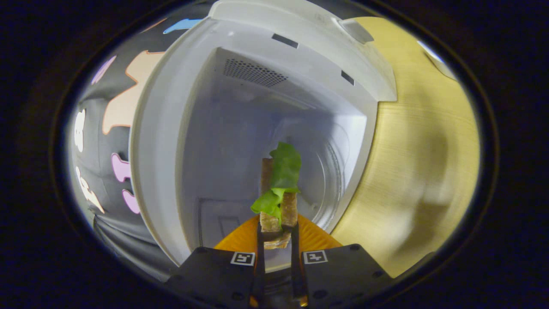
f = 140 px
As far as I can tell, pixel 251,132 is 29.8cm from the camera.
The picture puts pixel 386,200 at a depth of 14.3cm.
The camera sees pixel 310,231 at a depth of 9.6cm.
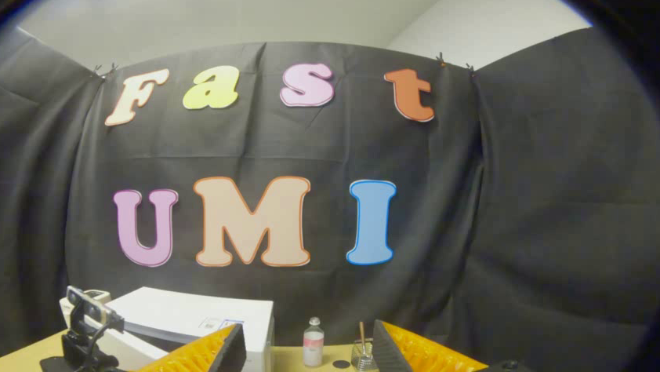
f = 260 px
As far as I can tell, the bottle seen at 313,342 is 59.1cm from the camera.
The picture puts pixel 342,365 at a depth of 60.0cm.
The camera sees pixel 279,364 at a depth of 57.9cm.
